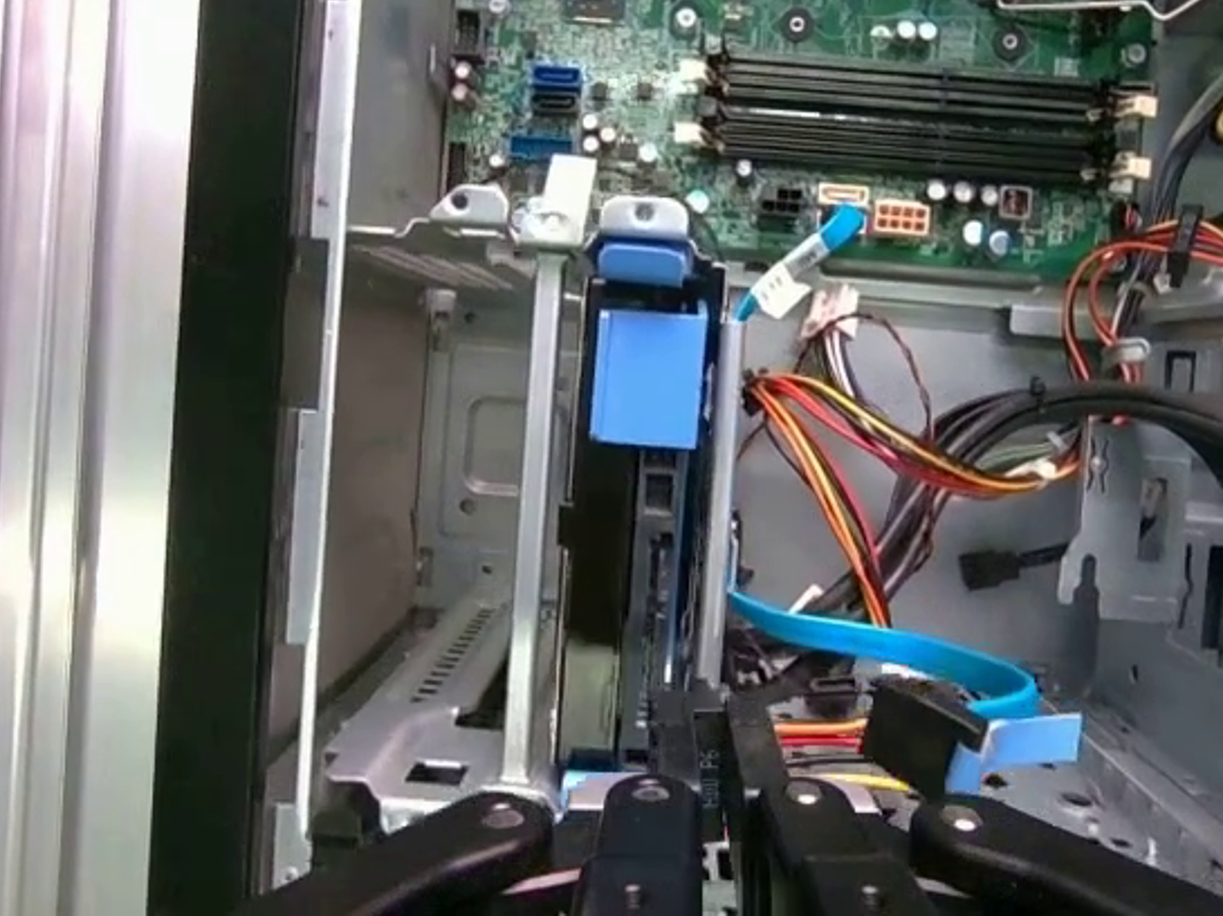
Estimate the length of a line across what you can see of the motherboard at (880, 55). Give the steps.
Real size ≈ 24.2 cm
Opposite edges: (453, 49), (1148, 60)
Size in the image = sqrt((1148 - 453)^2 + (60 - 49)^2) = 695 px
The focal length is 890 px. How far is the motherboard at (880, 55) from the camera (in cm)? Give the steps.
Distance = focal length * real size / size in the image = 890 * 24.2 / 695 = 31.0 cm
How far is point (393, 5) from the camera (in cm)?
25.6
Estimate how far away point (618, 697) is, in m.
0.18
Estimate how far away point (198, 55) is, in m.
0.16
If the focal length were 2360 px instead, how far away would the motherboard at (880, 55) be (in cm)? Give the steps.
Distance = focal length * real size / size in the image = 2360 * 24.2 / 695 = 82.2 cm
